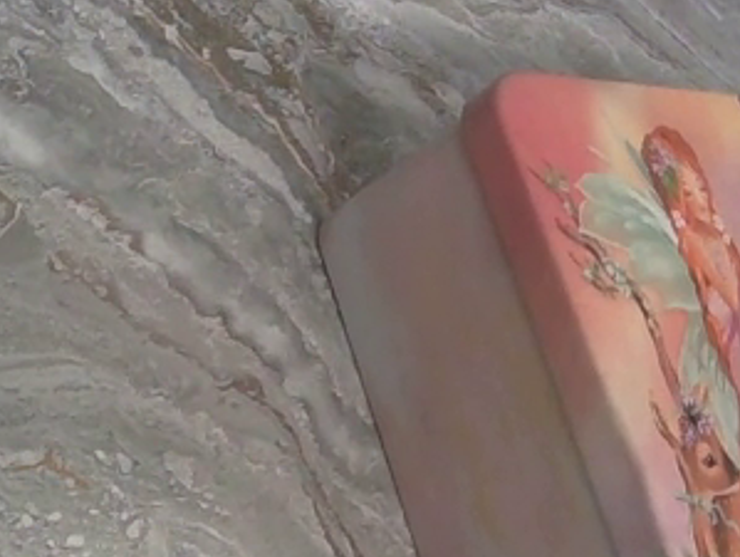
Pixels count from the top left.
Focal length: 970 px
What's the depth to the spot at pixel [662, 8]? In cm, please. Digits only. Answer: 53.9
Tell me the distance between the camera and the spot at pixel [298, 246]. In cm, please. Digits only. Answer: 30.7
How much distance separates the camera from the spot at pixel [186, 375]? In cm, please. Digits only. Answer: 26.3
